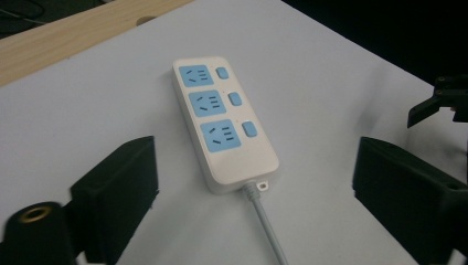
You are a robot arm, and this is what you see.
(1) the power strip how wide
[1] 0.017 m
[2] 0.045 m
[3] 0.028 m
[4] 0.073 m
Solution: 4
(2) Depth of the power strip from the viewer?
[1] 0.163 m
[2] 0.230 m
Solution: 2
